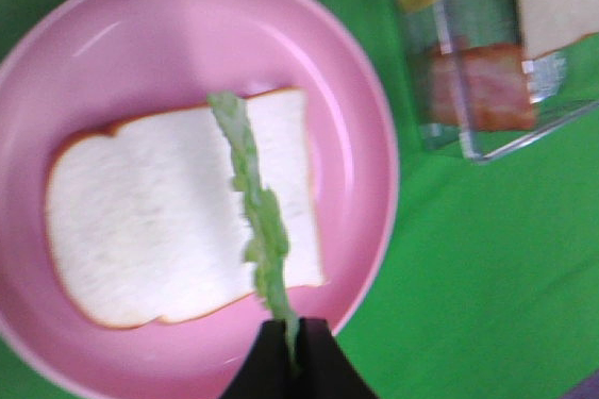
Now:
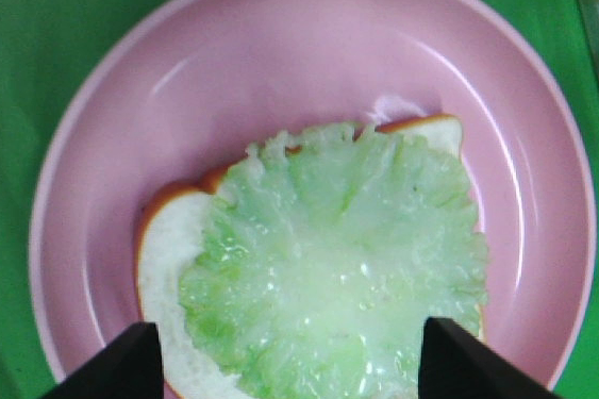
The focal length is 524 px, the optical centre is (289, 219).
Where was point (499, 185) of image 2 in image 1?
[335, 145]
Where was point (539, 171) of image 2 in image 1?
[362, 135]
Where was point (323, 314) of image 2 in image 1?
[200, 235]
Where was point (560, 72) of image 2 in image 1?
[381, 64]
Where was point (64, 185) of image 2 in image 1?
out of view
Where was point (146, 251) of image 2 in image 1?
[55, 181]
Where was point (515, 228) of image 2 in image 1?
[346, 177]
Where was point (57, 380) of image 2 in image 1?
out of view
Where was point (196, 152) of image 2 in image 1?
[96, 106]
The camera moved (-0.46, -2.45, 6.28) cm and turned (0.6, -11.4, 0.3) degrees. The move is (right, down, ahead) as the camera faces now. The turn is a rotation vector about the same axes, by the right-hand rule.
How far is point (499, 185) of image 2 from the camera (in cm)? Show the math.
Same point in image 1: (335, 145)
Lens distortion: small
Without the rotation = (335, 145) rotated by (-0.6, 11.4, -0.3) degrees = (443, 147)
Disparity in x = 443 − 499 = -56 px
Pixels from centre = 443 − 289 = 154 px
Depth = (focal length × move right − pixels from centre × move ahead) / disparity = (524 × (-0.46) − 154 × 6.28) / (-56) = (-241.04 − 967.12) / (-56) = -1208.16 / (-56) = 21.6 cm
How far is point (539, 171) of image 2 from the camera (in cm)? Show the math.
Same point in image 1: (362, 135)
Lens distortion: small
Without the rotation = (362, 135) rotated by (-0.6, 11.4, -0.3) degrees = (472, 136)
Disparity in x = 472 − 539 = -67 px
Pixels from centre = 472 − 289 = 183 px
Depth = (focal length × move right − pixels from centre × move ahead) / disparity = (524 × (-0.46) − 183 × 6.28) / (-67) = (-241.04 − 1149.24) / (-67) = -1390.28 / (-67) = 20.8 cm
